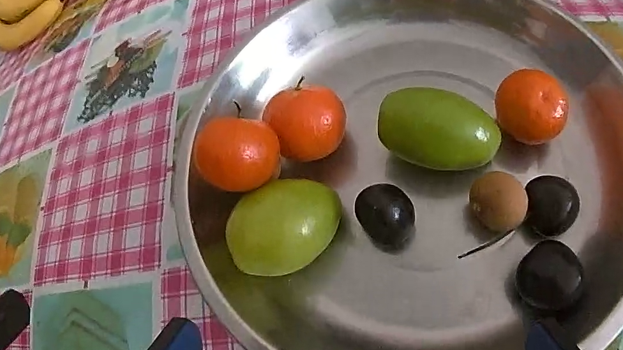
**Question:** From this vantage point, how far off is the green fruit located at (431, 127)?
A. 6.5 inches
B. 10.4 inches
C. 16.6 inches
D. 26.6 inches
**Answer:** A.

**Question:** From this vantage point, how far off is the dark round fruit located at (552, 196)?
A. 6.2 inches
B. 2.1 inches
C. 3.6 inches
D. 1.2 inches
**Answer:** A.

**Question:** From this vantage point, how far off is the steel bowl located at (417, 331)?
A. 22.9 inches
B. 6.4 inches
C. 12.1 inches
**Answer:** B.

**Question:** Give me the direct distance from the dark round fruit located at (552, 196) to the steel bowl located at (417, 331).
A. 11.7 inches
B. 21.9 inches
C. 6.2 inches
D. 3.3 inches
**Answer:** D.

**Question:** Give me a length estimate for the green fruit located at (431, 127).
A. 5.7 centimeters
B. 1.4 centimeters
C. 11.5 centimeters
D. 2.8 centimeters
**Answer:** A.

